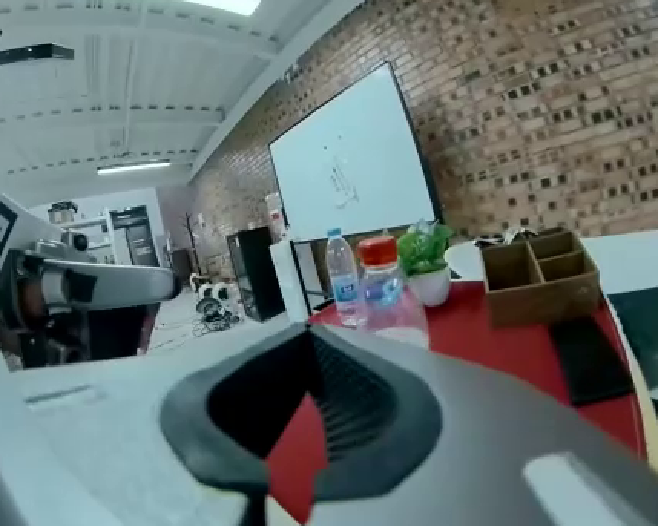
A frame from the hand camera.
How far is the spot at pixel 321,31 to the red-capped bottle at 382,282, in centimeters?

227.1

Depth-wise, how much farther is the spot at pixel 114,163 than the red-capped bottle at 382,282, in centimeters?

269.2

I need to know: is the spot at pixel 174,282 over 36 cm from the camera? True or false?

False

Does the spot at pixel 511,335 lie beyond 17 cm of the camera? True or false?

True

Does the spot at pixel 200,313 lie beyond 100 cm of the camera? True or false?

True

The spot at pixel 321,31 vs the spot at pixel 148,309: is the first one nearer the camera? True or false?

False

